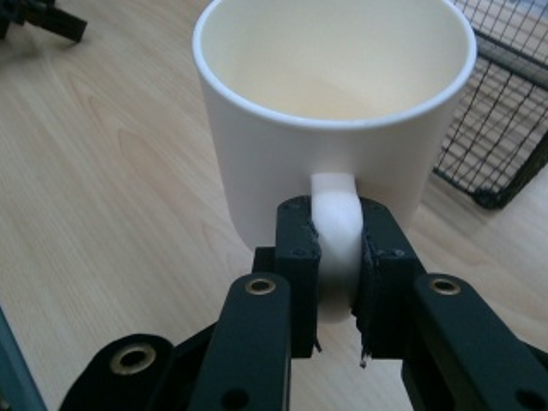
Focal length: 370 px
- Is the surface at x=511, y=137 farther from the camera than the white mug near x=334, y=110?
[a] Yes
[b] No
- a
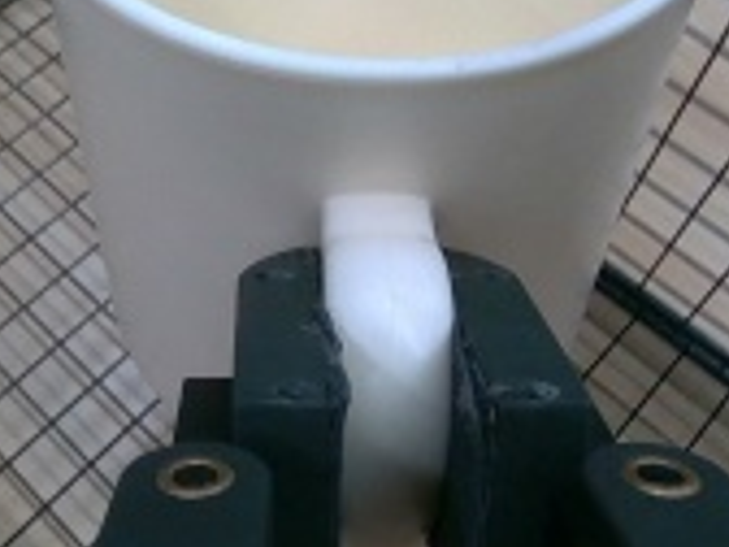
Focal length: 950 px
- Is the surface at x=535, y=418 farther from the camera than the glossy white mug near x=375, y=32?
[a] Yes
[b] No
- b
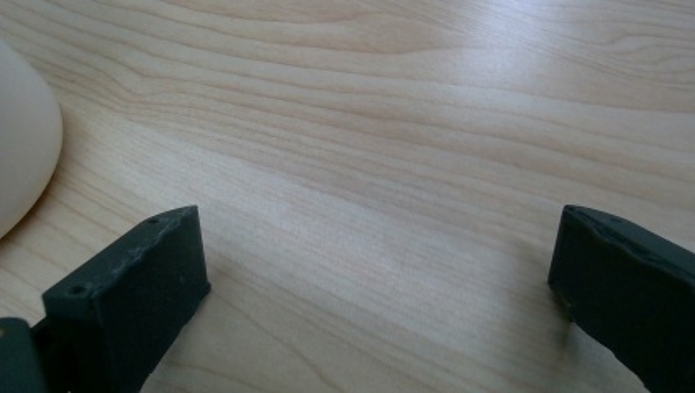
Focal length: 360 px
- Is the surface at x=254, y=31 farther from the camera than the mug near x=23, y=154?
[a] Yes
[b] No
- a
